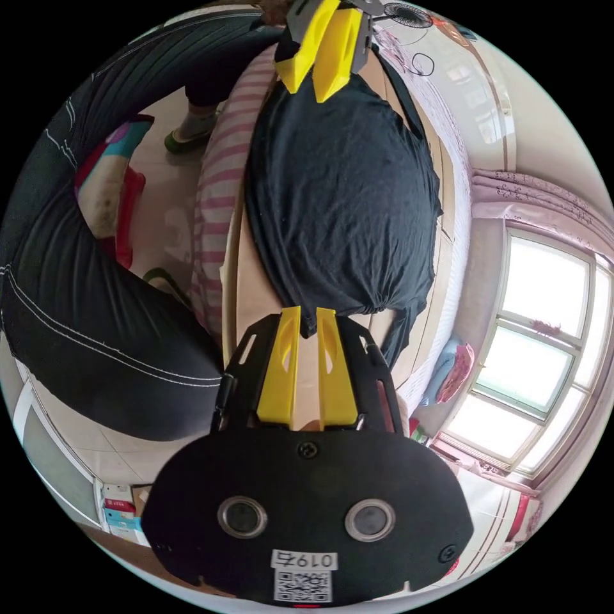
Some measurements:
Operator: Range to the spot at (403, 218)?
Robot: The distance between the lens and the spot at (403, 218) is 19.7 in.
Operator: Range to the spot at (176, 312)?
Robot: The distance between the lens and the spot at (176, 312) is 11.4 in.
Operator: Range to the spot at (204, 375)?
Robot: The distance between the lens and the spot at (204, 375) is 10.1 in.
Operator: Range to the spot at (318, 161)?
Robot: The distance between the lens and the spot at (318, 161) is 11.0 in.
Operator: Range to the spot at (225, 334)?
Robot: The distance between the lens and the spot at (225, 334) is 11.2 in.
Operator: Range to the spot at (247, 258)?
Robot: The distance between the lens and the spot at (247, 258) is 10.5 in.
